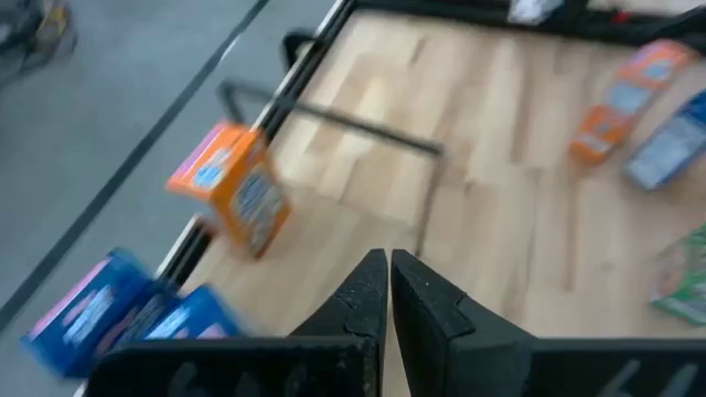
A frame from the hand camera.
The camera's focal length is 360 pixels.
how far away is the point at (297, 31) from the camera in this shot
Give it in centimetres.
58.3 centimeters
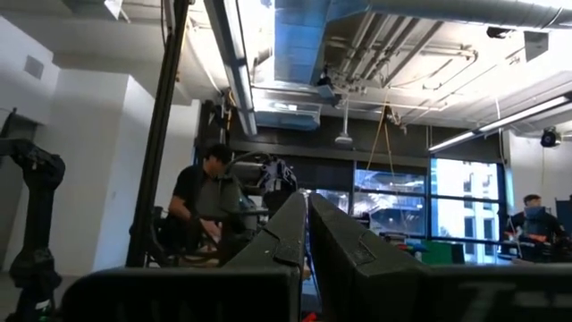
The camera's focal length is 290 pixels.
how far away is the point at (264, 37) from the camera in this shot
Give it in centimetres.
297.5 centimeters
